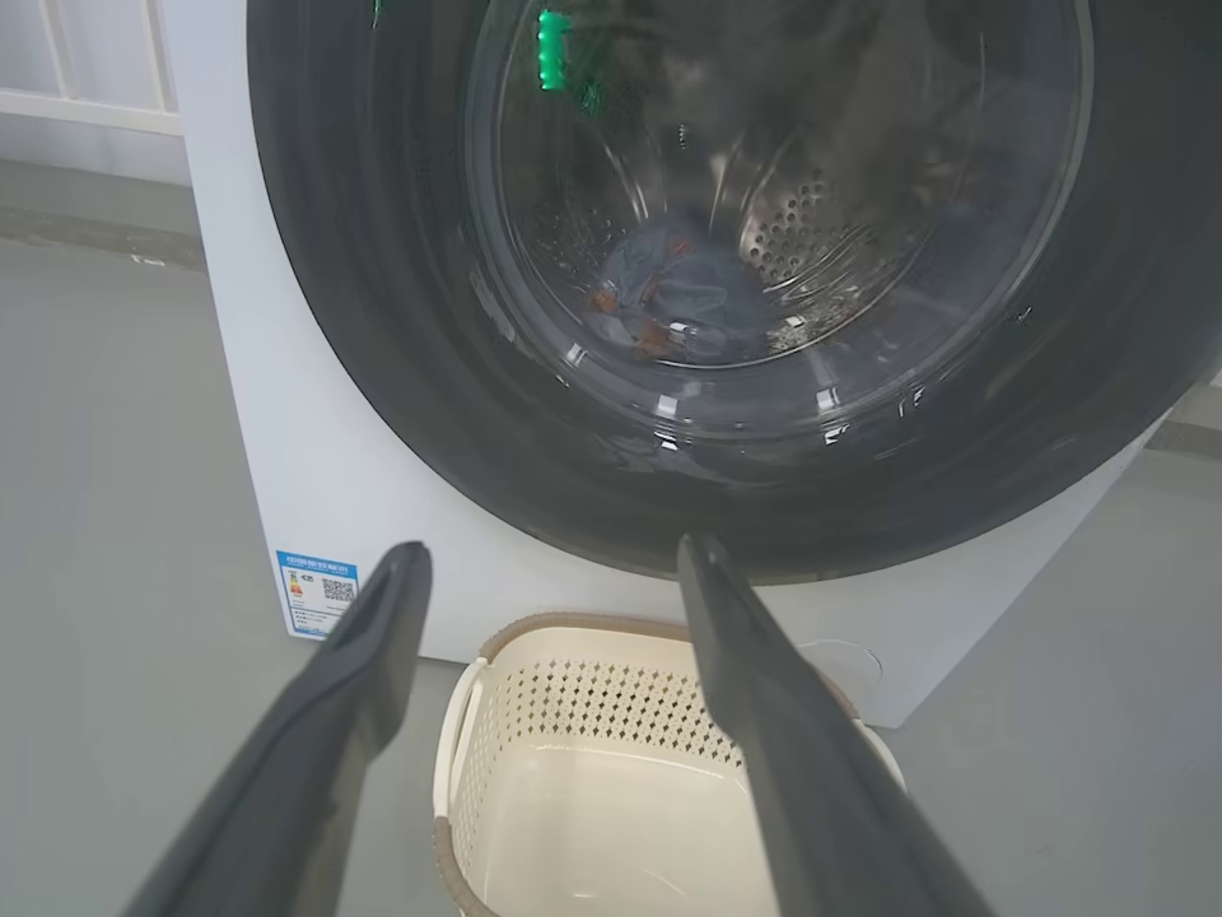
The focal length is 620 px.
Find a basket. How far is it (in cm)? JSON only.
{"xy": [592, 804], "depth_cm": 49.2}
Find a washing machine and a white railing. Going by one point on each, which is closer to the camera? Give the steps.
Washing machine: pixel (694, 271), depth ≈ 45.8 cm
White railing: pixel (49, 110), depth ≈ 100.5 cm
Depths: 45.8 < 100.5
Answer: washing machine
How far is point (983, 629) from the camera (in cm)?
47.7
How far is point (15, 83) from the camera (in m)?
0.992
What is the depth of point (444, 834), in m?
0.331
